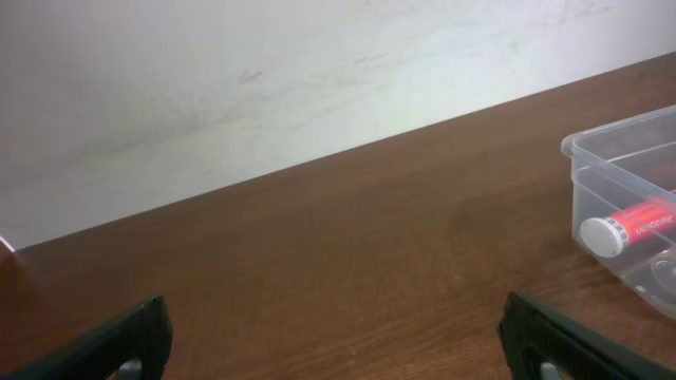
### Is the container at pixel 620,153 sitting left or right of the fingertips?
A: right
B: left
A

### By how much, and which way, is the white cap off to the side of the gripper?
A: 21.3 centimeters left
B: 21.3 centimeters right
B

### How deep is the container relative to the fingertips, in the gripper's pointing direction?
A: 20.3 centimeters
B: 44.5 centimeters
A

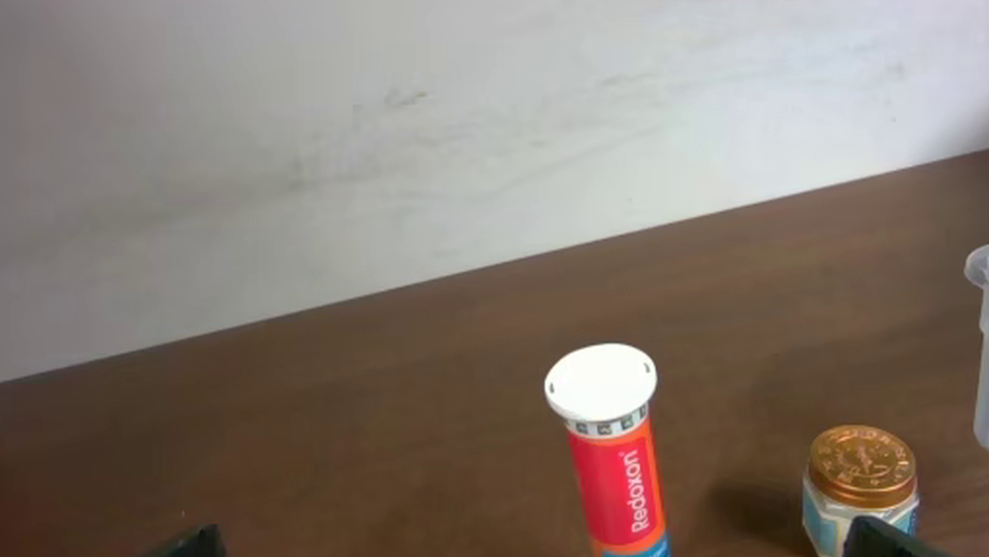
### Is the small gold-lidded jar sitting left or right of the fingertips?
A: right
B: left
A

### By how much, and which way, is the white cap off to the side of the gripper (cm)?
1.8 centimeters right.

### How deep is the small gold-lidded jar relative to the fingertips, in the gripper's pointing direction?
A: 12.0 centimeters
B: 6.6 centimeters
C: 21.9 centimeters
D: 40.1 centimeters
A

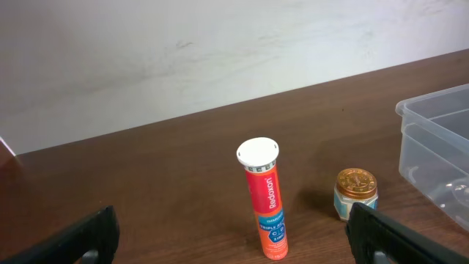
### Is the container at pixel 434,163 sitting left or right of the fingertips?
A: right
B: left
A

### By how much, and which way, is the white cap off to the side of the gripper (cm)?
1.8 centimeters right.

### How deep is the small gold-lidded jar relative to the fingertips, in the gripper's pointing direction?
A: 12.0 centimeters
B: 20.0 centimeters
A

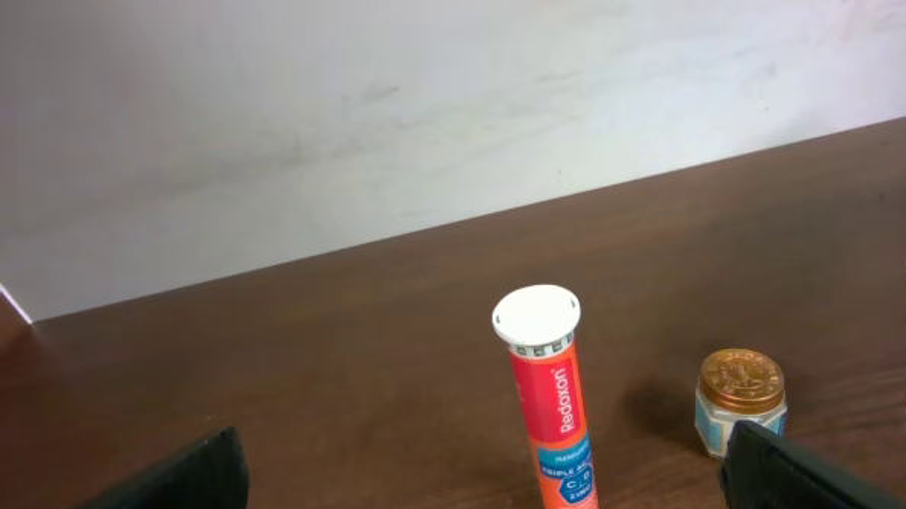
### Is the small gold-lidded jar sitting left or right of the fingertips?
A: right
B: left
A

### By how much, and which way, is the container at pixel 537,313 off to the side of the gripper (cm)?
1.8 centimeters right.

### How deep is the small gold-lidded jar relative to the fingertips, in the gripper's pointing direction?
A: 7.2 centimeters
B: 11.9 centimeters
B

